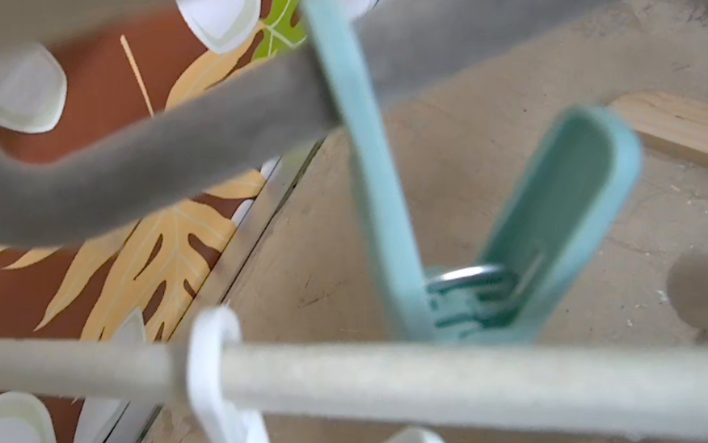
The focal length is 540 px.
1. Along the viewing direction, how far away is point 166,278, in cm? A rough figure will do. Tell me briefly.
From the viewpoint of this photo, point 166,278 is 37 centimeters away.
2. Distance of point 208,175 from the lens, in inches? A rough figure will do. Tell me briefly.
The range from the camera to point 208,175 is 2 inches.
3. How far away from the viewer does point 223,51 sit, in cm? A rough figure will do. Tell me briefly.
From the viewpoint of this photo, point 223,51 is 36 centimeters away.
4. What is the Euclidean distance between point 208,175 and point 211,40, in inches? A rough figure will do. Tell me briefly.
The real-world distance between point 208,175 and point 211,40 is approximately 13 inches.
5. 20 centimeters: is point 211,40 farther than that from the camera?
Yes
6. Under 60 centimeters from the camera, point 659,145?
Yes
